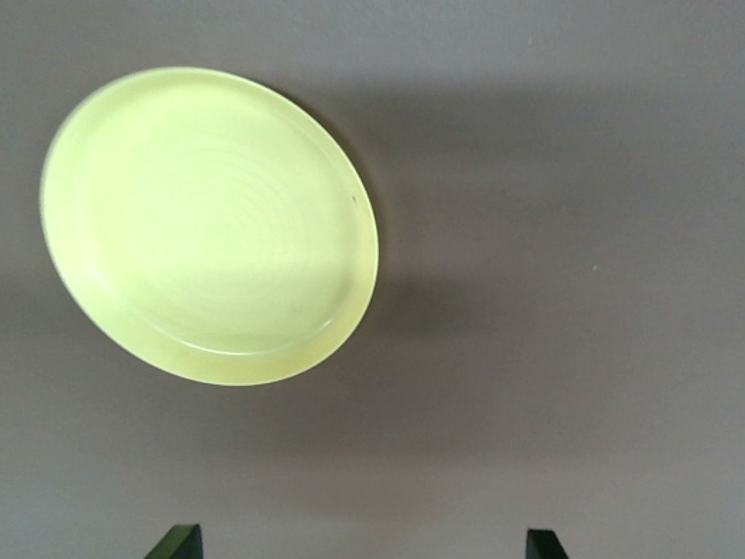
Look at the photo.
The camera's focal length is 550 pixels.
breadth of the yellow plate: 18.7 cm.
